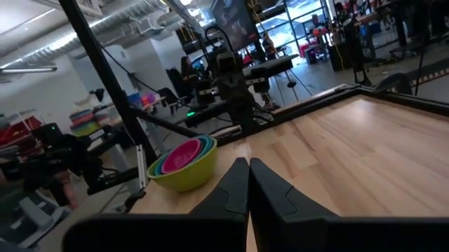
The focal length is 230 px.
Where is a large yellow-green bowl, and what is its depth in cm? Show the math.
Location: (186, 174)
Endpoints: (156, 182), (216, 159)
Size in the image = √((216 − 156)² + (182 − 159)²) = 64 px
Real size ≈ 14.6 cm
Distance = focal length × real size / size in the image = 230 × 14.6 / 64 = 52.5 cm
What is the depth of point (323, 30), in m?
4.54
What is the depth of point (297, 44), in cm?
465.3
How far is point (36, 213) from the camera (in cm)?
165.8
